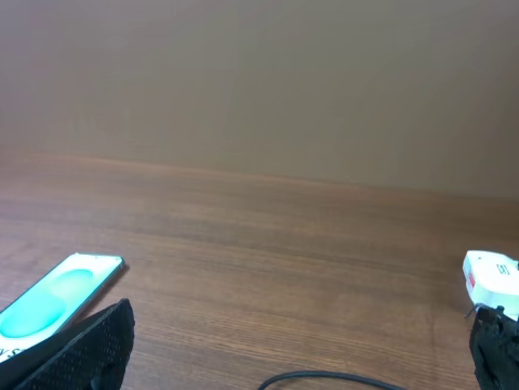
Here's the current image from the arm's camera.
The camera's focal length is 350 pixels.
With respect to the gripper tips, the lateral displacement of the phone @ (55,298) is 24.5 cm left.
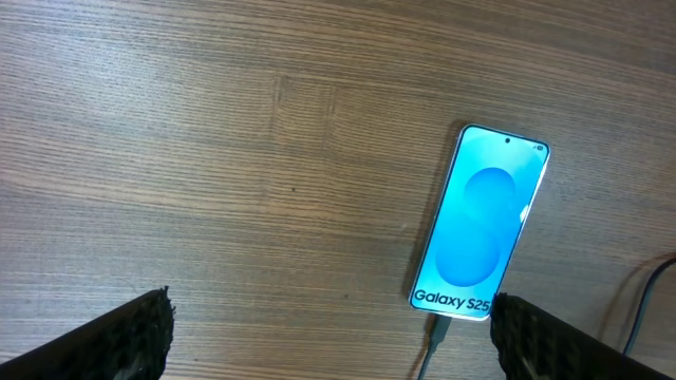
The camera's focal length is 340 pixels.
With respect to the gripper tips, the lateral displacement of the phone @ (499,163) is 11.5 cm right.
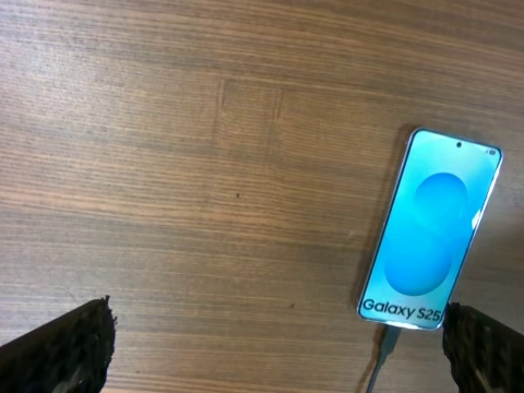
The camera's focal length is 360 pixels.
With respect to the gripper tips, the lateral displacement of the phone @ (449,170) is 11.4 cm right.
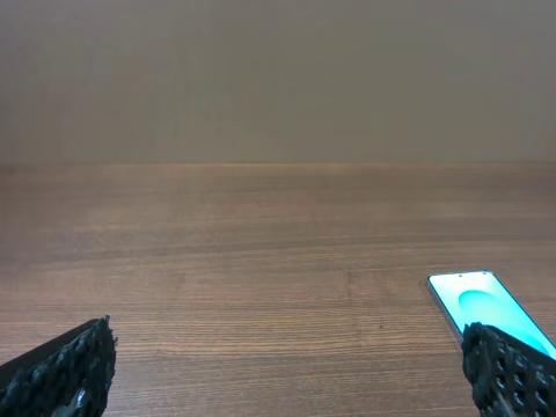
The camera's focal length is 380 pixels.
With respect to the gripper tips, the lateral displacement of the phone is 16.4 cm right.
